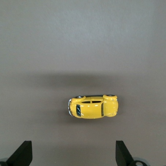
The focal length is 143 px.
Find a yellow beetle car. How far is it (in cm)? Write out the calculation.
Pixel: (92, 106)
Edge pixels: (68, 108), (118, 105)
Size in pixels = √((118 - 68)² + (108 - 105)²) = 50 px
True size ≈ 10.9 cm
Distance from the camera = focal length · true size / size in pixels = 143 · 10.9 / 50 = 31.2 cm
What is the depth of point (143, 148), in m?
0.354
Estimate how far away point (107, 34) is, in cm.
28.2
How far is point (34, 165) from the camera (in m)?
0.369
